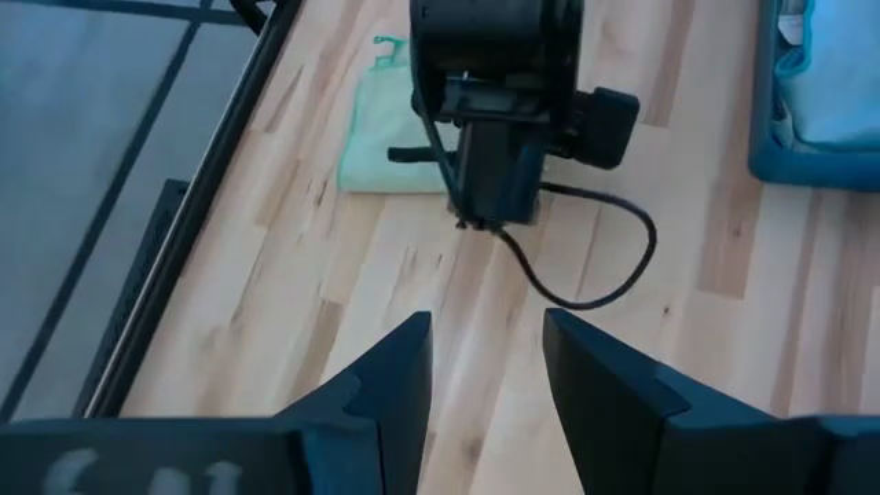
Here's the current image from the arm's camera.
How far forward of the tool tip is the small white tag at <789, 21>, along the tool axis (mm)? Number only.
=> 328
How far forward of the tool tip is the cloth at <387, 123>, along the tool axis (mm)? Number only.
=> 438
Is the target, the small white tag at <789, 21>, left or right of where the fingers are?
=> right
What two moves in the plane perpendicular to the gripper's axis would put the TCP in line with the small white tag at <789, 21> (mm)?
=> 285 right / 113 up
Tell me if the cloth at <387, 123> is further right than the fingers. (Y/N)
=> N
